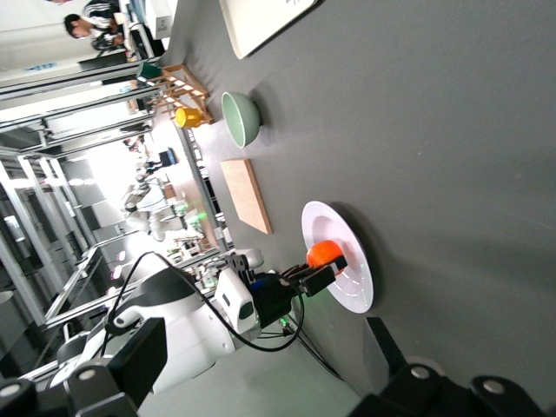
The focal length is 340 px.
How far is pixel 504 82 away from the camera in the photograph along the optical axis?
0.274m

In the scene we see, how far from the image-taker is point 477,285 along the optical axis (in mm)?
373

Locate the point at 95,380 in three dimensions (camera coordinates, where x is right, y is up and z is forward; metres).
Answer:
(-0.058, -0.054, 0.104)

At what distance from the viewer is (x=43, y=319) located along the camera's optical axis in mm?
2026

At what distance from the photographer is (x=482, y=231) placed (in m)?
0.343

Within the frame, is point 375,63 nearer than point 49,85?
Yes

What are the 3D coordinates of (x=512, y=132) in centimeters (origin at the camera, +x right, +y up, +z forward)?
(19.6, 6.5, 28.1)

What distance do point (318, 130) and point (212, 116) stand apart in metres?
0.693

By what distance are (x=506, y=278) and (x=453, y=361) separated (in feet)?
0.597

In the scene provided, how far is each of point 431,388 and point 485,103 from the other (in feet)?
0.919

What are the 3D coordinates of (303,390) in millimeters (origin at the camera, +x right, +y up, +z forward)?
(61, -480, 888)

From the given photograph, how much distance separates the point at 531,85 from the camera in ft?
0.843

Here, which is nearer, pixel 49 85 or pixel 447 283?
pixel 447 283

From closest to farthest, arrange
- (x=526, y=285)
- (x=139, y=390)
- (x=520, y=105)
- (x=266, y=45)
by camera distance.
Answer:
(x=139, y=390)
(x=520, y=105)
(x=526, y=285)
(x=266, y=45)

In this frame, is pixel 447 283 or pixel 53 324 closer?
pixel 447 283

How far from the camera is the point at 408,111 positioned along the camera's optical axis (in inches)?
14.74

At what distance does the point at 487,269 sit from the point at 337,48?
1.070 feet

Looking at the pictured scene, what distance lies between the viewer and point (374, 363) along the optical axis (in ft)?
0.424

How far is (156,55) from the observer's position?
1.954m

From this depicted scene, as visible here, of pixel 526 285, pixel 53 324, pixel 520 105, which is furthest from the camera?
pixel 53 324

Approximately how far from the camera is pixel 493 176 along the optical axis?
0.311 metres

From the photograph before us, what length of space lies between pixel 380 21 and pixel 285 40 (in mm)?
230

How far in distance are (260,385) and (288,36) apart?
33.98 inches
